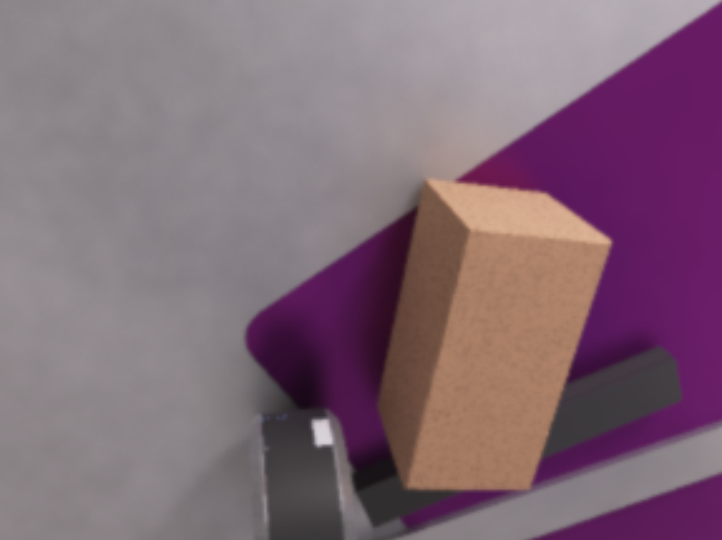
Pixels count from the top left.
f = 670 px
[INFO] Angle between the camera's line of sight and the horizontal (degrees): 64 degrees
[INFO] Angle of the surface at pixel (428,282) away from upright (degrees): 0 degrees
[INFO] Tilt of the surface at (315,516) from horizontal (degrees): 45 degrees
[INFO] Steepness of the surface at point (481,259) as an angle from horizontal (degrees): 0 degrees
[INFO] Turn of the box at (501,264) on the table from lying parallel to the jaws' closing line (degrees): 79 degrees
